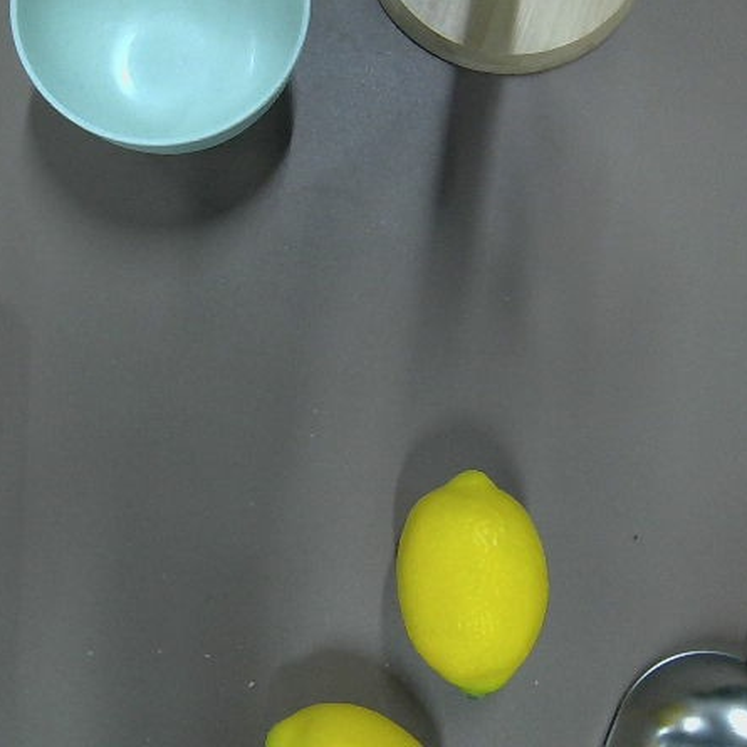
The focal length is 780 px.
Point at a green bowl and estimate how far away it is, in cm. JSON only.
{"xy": [163, 46], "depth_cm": 39.7}
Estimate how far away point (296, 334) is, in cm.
38.4
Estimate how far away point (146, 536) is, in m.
0.372
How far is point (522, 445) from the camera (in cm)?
37.8
